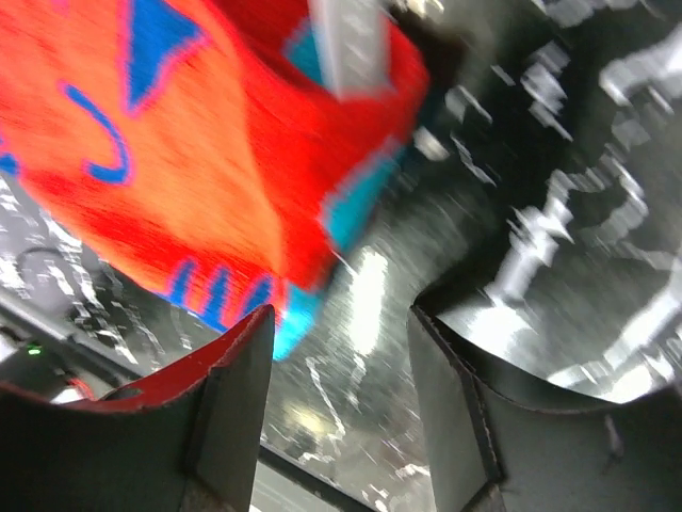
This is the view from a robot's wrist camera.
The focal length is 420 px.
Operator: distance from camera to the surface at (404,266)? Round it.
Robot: Approximately 6 in
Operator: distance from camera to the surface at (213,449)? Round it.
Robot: Approximately 3 in
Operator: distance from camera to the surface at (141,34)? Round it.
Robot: Approximately 4 in
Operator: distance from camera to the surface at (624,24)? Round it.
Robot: Approximately 3 in
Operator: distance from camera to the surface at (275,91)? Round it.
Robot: Approximately 4 in
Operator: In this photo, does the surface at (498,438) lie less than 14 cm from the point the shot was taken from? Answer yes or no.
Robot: Yes
